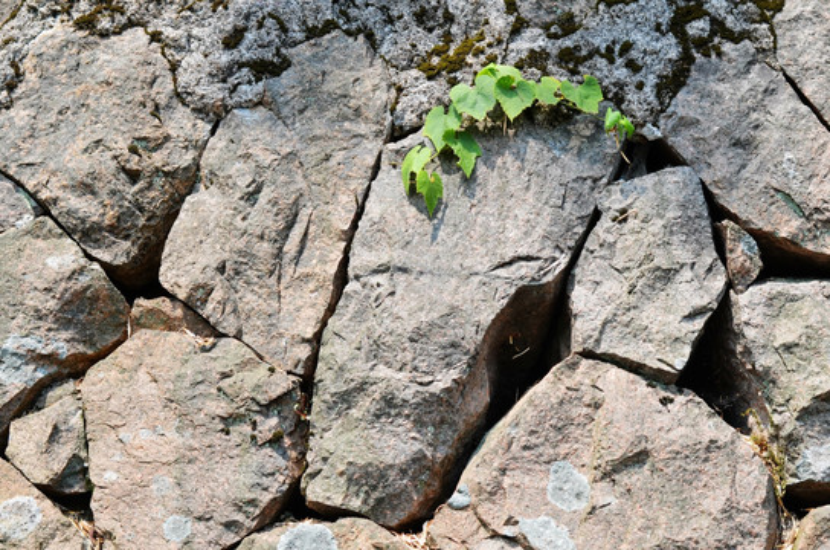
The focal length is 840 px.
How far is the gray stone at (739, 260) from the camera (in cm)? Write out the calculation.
Opposite edges: (725, 219), (742, 292)
Actual span ≈ 32.7 cm
Span in the image = √((742 − 725)² + (292 − 219)²) = 75 px
Distance from the camera = focal length × actual span ÷ span in the image = 840 × 32.7 ÷ 75 = 366.2 cm
